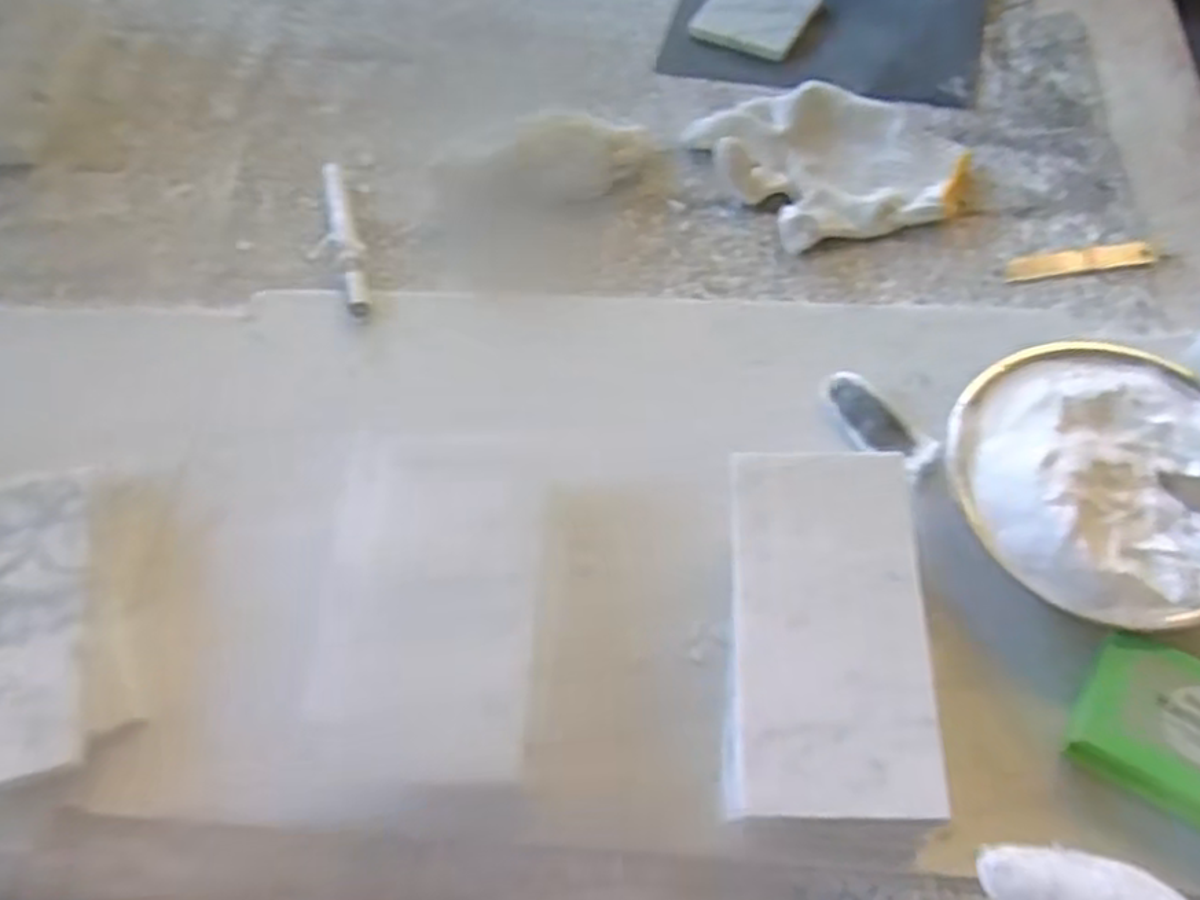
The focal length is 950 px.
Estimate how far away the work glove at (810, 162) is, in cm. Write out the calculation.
Edges: (680, 135), (968, 166)
True size ≈ 18.4 cm
Size in the image = √((968 − 680)² + (166 − 135)²) = 290 px
Depth = focal length × true size / size in the image = 950 × 18.4 / 290 = 60.3 cm
